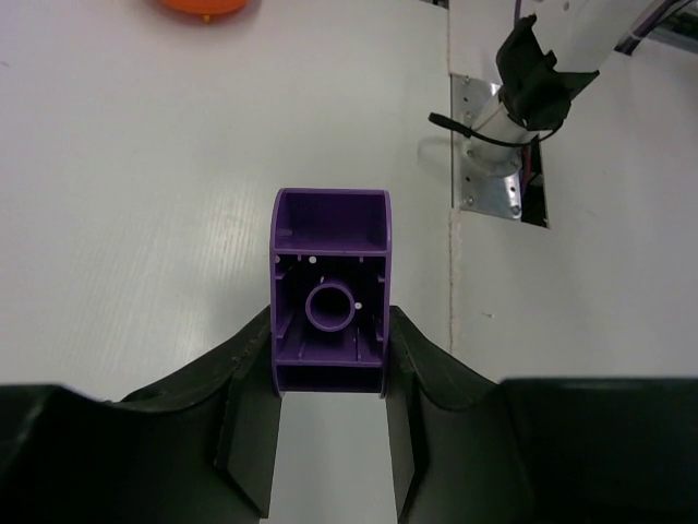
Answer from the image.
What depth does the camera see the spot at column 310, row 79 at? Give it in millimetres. 510 millimetres
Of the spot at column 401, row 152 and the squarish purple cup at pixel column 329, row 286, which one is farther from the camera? the spot at column 401, row 152
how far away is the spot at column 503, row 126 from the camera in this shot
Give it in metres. 0.46 metres
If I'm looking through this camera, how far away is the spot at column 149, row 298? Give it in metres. 0.38 metres
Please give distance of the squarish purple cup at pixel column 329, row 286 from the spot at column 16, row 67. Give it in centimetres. 49 centimetres
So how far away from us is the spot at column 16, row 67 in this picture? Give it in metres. 0.42 metres
